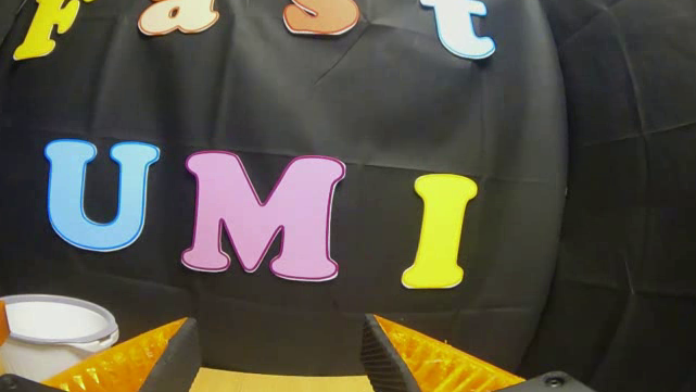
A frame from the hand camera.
Measured from the camera, the surface at (518,95) is 0.81 m away.
The surface at (495,65) and the surface at (211,61) differ in depth, and the closer of them is the surface at (211,61).
The surface at (457,137) is at a depth of 0.77 m.
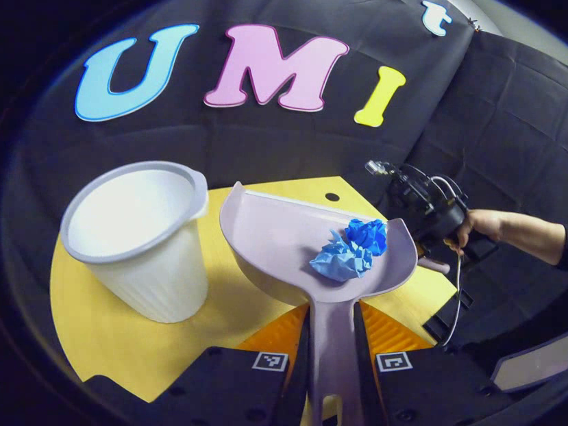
Measured from the camera, the surface at (238,152) is 0.66 m away.
The surface at (476,148) and the surface at (234,320) differ in depth, and the closer of them is the surface at (234,320).
The surface at (360,308) is at a depth of 0.12 m.
